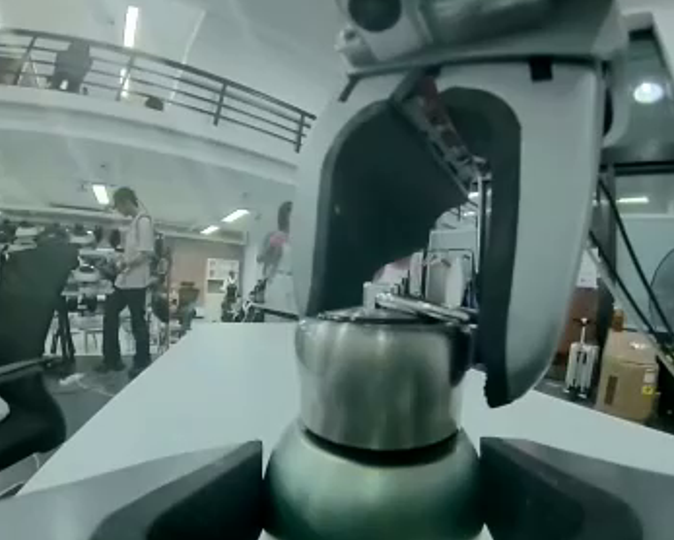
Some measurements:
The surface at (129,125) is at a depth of 2912 mm.
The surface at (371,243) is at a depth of 121 mm.
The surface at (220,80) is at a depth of 3629 mm.
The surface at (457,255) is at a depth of 3901 mm.
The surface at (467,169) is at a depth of 131 mm.
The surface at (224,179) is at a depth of 3869 mm.
